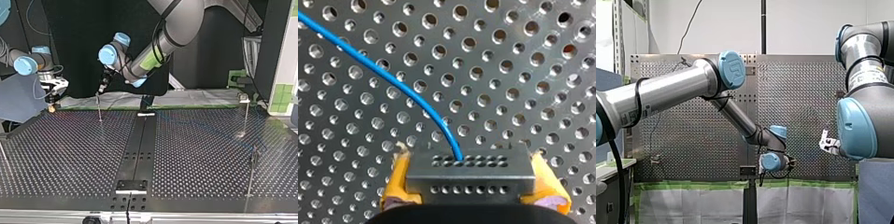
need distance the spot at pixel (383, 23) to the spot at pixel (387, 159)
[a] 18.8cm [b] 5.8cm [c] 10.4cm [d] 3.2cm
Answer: c
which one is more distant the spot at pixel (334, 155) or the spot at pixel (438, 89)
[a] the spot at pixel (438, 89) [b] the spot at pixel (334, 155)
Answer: b
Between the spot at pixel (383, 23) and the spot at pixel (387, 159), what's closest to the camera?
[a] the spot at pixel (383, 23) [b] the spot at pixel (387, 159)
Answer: a
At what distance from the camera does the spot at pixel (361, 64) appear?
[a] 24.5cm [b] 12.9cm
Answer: a
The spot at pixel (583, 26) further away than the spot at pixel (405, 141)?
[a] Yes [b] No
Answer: b
